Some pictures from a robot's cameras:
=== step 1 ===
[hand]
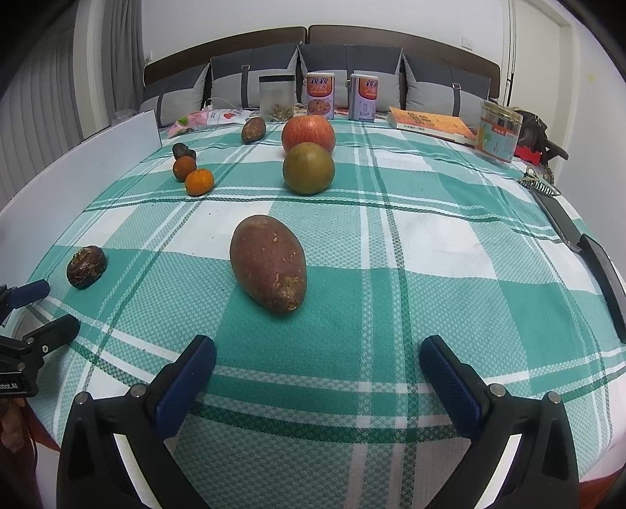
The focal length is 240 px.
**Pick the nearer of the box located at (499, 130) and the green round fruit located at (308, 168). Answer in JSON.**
{"result": "green round fruit"}

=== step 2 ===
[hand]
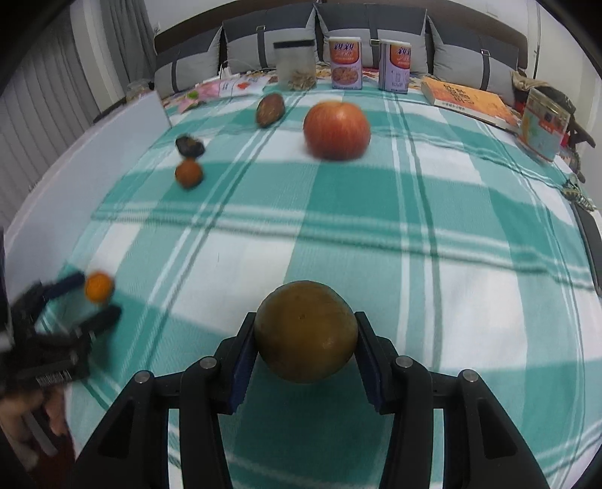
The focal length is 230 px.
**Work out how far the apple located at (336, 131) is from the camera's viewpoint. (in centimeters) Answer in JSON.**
{"result_cm": 18.5}

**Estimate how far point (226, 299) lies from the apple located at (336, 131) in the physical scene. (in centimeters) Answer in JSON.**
{"result_cm": 16.8}

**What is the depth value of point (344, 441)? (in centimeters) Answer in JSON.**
{"result_cm": 9.1}

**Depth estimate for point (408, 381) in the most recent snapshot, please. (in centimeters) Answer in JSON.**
{"result_cm": 6.2}

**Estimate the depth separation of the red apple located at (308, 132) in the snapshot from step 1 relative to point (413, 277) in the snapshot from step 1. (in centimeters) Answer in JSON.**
{"result_cm": 10.7}

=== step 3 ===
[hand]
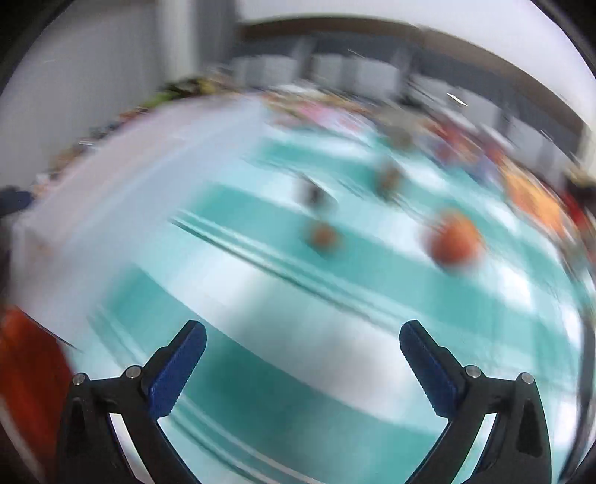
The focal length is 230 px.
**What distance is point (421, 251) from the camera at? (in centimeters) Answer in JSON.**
{"result_cm": 24.6}

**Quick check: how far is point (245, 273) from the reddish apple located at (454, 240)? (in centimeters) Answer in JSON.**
{"result_cm": 22.5}

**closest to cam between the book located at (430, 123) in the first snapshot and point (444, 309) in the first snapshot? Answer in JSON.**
{"result": "point (444, 309) in the first snapshot"}

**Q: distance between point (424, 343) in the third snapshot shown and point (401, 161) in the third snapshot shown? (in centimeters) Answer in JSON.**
{"result_cm": 40.1}

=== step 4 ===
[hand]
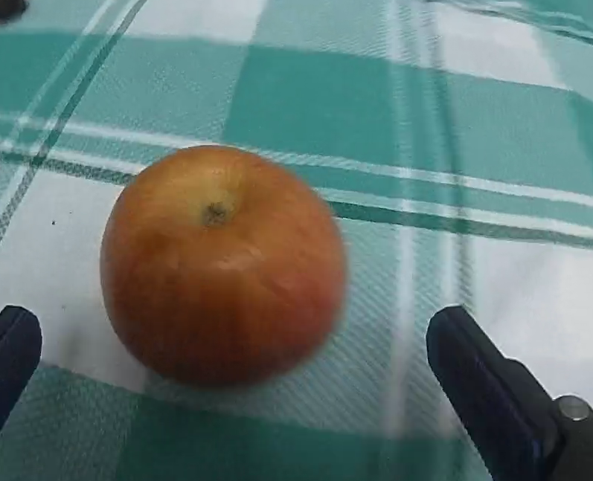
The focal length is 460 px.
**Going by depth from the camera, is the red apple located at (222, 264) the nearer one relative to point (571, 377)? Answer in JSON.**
{"result": true}

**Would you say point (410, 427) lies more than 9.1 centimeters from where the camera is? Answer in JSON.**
{"result": true}

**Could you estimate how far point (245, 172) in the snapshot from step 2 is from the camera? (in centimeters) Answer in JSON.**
{"result_cm": 22.3}

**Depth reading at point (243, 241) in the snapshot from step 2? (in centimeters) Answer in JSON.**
{"result_cm": 17.1}

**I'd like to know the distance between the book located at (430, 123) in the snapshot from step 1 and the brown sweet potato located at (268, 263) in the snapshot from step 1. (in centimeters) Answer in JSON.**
{"result_cm": 55.3}

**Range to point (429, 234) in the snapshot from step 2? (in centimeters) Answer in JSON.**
{"result_cm": 15.7}

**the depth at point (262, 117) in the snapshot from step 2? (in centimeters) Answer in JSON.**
{"result_cm": 26.8}

